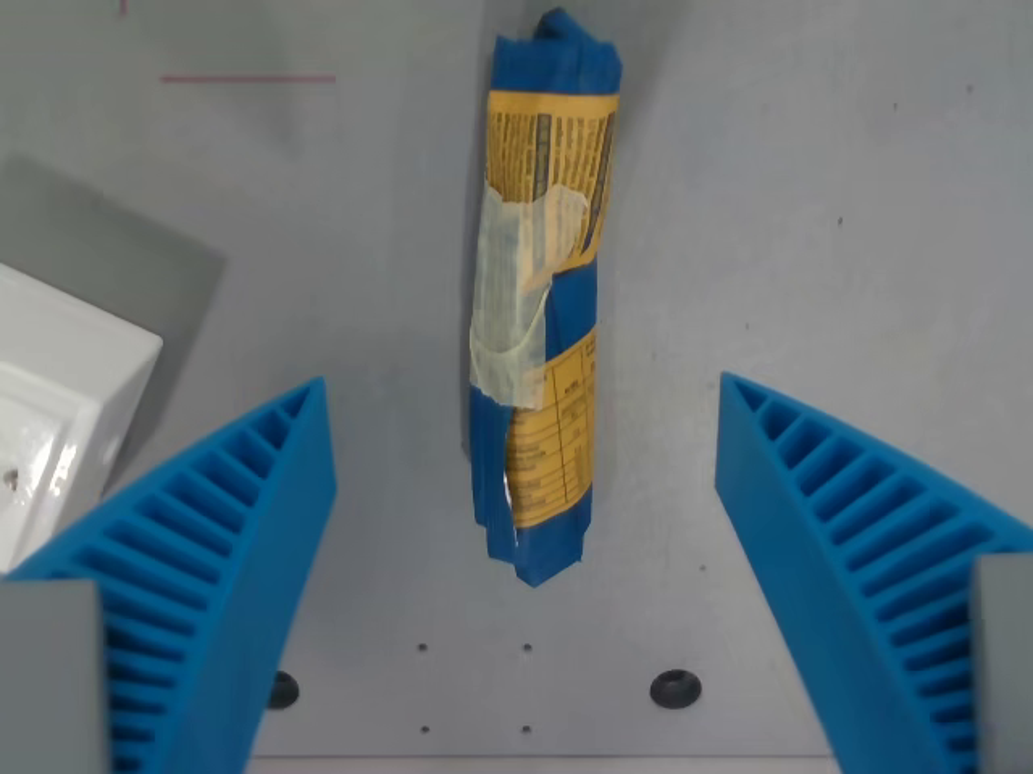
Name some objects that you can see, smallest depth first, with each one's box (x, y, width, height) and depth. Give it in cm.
1. blue wrapped package: [470, 10, 151, 575]; 22.6 cm
2. white plastic box: [0, 264, 161, 308]; 25.2 cm

